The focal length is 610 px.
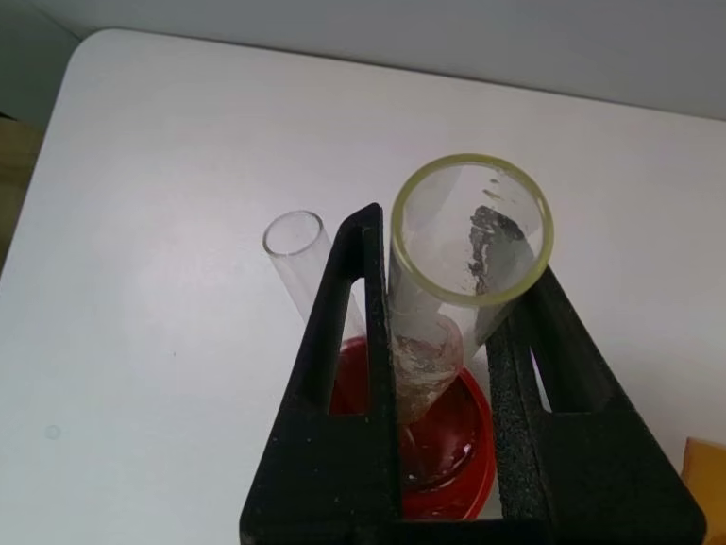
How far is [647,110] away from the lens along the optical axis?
31.2cm

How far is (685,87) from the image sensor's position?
280mm

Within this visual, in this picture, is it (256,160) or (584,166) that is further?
(256,160)

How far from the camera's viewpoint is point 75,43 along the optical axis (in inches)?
17.34

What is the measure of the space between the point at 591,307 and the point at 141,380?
24.9 cm

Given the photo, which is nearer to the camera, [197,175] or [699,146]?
[699,146]

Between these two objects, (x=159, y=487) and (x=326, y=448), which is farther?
(x=159, y=487)

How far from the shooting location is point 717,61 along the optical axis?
0.251 meters

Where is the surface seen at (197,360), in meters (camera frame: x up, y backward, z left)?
(-0.049, -0.345, 0.092)

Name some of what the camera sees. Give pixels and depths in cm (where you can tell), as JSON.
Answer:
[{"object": "red cup", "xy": [477, 478], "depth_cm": 27.1}, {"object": "empty tube", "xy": [471, 232]}]

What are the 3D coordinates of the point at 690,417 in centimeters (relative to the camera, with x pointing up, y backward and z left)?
(-6.9, -29.0, -15.8)

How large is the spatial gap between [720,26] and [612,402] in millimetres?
212

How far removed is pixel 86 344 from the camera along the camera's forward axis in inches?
14.19

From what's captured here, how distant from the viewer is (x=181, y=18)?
0.348m

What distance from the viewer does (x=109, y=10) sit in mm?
360

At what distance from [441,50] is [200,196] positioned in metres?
0.161

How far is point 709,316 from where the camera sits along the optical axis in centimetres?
29.3

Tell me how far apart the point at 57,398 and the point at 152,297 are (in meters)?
0.081
